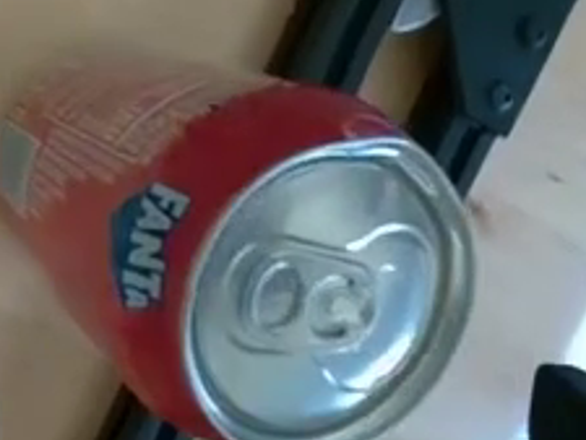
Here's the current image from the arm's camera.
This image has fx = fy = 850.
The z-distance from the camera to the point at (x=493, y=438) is 332 millimeters.
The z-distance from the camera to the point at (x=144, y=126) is 137 millimeters.
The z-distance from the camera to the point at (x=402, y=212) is 136 millimeters.
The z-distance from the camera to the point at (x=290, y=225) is 126 millimeters.
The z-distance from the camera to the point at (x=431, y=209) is 138 millimeters.
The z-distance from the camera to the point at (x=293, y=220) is 126 millimeters.
